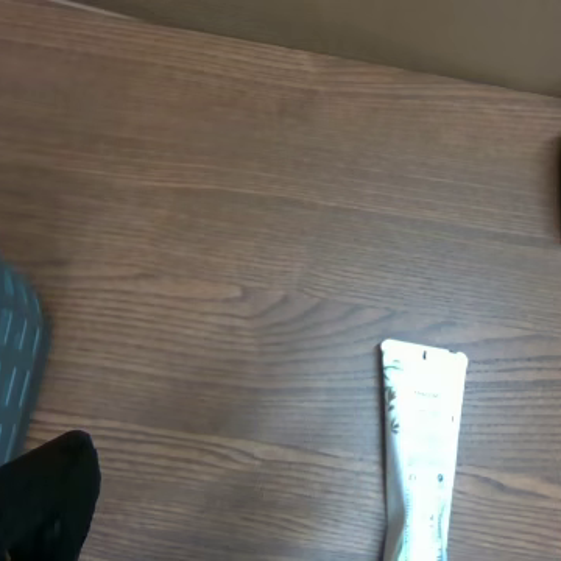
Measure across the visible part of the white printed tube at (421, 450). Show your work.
Actual size ≈ 5.3 cm
Endpoints: (387, 450), (455, 450)
Apparent size = 455 − 387 = 68 px
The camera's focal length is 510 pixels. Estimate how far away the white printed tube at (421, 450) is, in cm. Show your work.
Distance from the camera = focal length × actual size ÷ apparent size = 510 × 5.3 ÷ 68 = 39.8 cm
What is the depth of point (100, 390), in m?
0.399
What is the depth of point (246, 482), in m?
0.390
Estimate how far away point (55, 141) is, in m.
0.457
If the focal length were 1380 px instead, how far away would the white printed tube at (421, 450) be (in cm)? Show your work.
Distance from the camera = focal length × actual size ÷ apparent size = 1380 × 5.3 ÷ 68 = 107.6 cm
